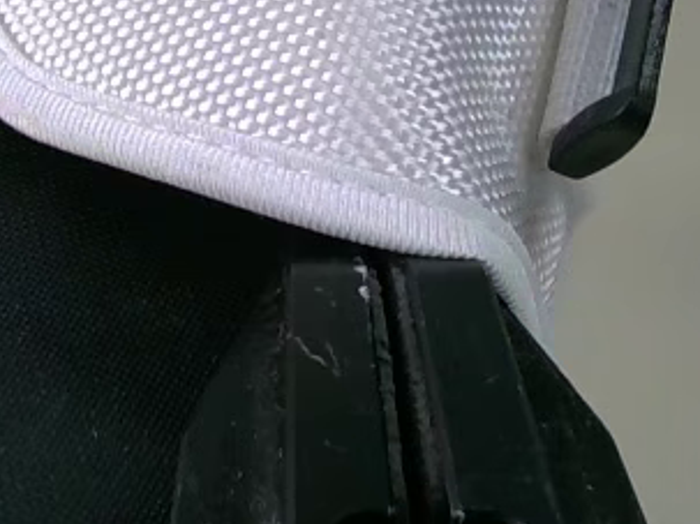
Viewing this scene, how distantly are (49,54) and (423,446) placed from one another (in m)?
0.055

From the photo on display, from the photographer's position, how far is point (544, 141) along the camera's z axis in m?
0.104

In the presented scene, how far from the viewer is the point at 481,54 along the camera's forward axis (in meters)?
0.097

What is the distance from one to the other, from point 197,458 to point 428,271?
0.074 feet

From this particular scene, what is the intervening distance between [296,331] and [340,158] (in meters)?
0.018

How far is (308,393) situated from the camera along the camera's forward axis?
0.219 ft

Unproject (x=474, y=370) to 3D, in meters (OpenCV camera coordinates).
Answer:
(0.009, 0.008, 0.066)

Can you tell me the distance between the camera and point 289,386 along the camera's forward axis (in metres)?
0.067

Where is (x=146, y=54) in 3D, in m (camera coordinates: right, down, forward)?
(-0.020, -0.021, 0.088)

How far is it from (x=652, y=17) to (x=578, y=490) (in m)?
0.057

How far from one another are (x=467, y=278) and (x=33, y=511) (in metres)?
0.049

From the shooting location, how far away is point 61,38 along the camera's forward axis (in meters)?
0.090

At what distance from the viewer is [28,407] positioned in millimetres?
94

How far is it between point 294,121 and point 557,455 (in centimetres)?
3.8

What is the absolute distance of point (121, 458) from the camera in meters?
0.092

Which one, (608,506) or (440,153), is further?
(440,153)

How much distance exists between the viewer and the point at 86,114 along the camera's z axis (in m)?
0.086

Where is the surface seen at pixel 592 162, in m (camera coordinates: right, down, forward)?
(0.026, -0.011, 0.101)

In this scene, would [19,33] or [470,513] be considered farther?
[19,33]

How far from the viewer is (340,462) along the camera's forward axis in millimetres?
62
